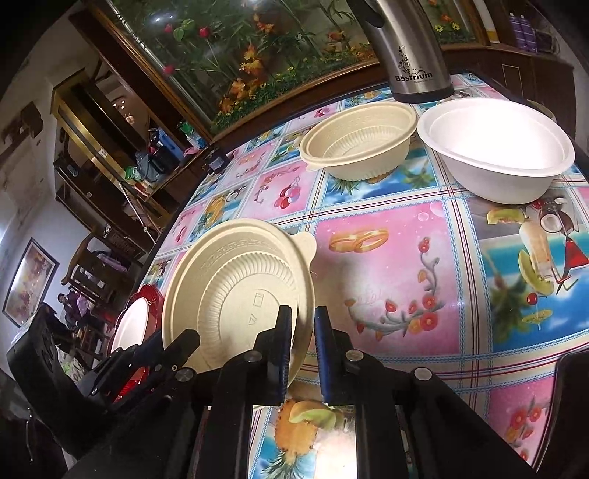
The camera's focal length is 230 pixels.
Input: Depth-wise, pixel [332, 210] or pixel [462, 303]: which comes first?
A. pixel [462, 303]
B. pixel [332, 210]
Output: A
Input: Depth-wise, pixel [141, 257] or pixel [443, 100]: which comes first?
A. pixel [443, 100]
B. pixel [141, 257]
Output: A
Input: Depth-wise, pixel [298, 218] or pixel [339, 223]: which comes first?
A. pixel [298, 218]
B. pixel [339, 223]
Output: B
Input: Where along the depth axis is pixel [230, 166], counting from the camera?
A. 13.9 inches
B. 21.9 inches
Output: B
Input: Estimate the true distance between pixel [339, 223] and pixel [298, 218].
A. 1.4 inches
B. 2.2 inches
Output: B
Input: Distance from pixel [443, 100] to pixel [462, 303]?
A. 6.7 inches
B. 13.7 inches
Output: B
